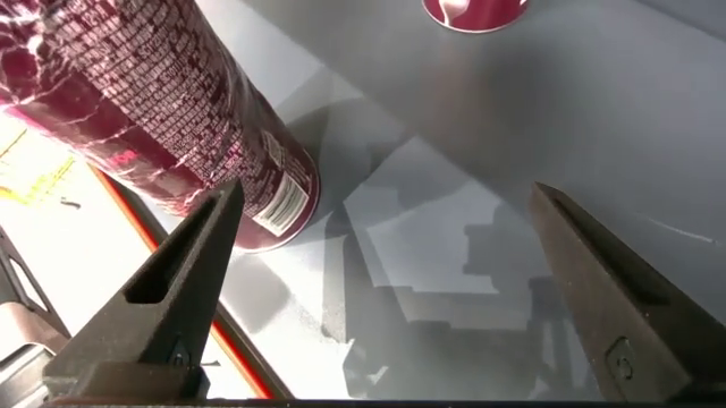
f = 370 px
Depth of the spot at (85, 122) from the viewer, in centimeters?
9.7 cm

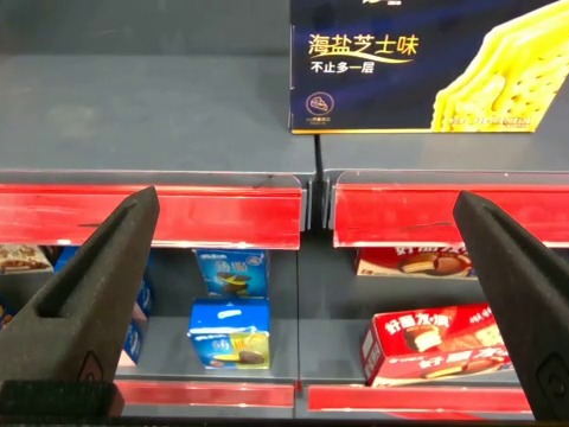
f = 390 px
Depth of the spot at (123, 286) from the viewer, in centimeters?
9.5 cm

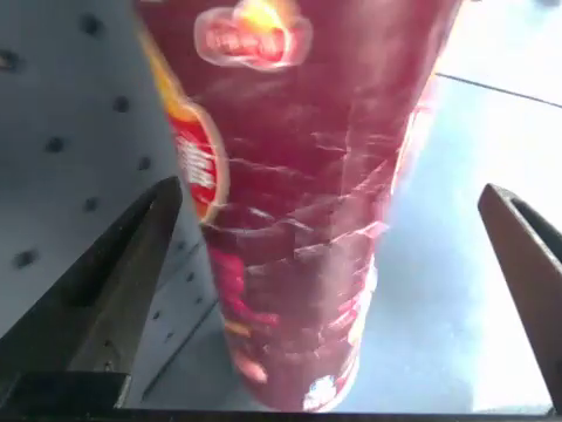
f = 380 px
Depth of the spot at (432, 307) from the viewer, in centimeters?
22.7 cm

